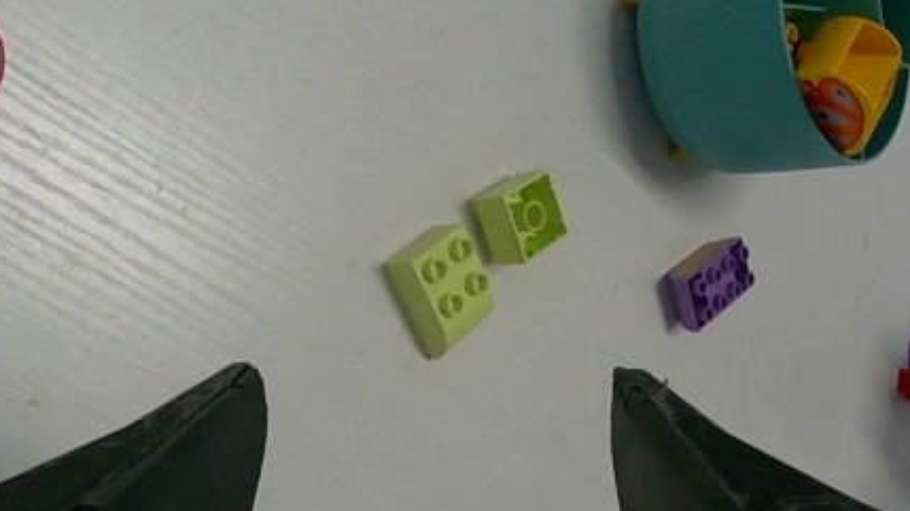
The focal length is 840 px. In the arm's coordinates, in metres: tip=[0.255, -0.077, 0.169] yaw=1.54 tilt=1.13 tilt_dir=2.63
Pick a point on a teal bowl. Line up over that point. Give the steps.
Teal bowl: at (715, 56)
Spot straight below the gripper: (102, 359)
Offset right in the picture ≈ 0.251 m
Offset up in the picture ≈ 0.138 m
Picture right, in the arm's axes = (cos(yaw), sin(yaw)) = (cos(1.54), sin(1.54)) = (0.031, 1.000)
Picture up, in the arm's axes = (-sin(yaw), cos(yaw)) = (-1.000, 0.031)
Move = offset right × picture right + offset up × picture up = 0.251 × (0.031, 1.000) + 0.138 × (-1.000, 0.031) = (-0.130, 0.255) m
Target = tip + move = (0.255, -0.077) + (-0.130, 0.255) = (0.125, 0.178) m
Length of the move = √((-0.130)² + 0.255²) = 0.286 m
Lined up before moving (within 0.02 m)? 0.286 ≥ 0.02, so no
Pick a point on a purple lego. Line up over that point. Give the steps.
Purple lego: at (709, 278)
Spot straight below the gripper: (102, 359)
Offset right in the picture ≈ 0.314 m
Offset up in the picture ≈ 0.038 m
Picture right, in the arm's axes = (cos(yaw), sin(yaw)) = (cos(1.54), sin(1.54)) = (0.031, 1.000)
Picture up, in the arm's axes = (-sin(yaw), cos(yaw)) = (-1.000, 0.031)
Move = offset right × picture right + offset up × picture up = 0.314 × (0.031, 1.000) + 0.038 × (-1.000, 0.031) = (-0.028, 0.315) m
Target = tip + move = (0.255, -0.077) + (-0.028, 0.315) = (0.227, 0.238) m
Length of the move = √((-0.028)² + 0.315²) = 0.316 m
Lined up before moving (within 0.02 m)? 0.316 ≥ 0.02, so no
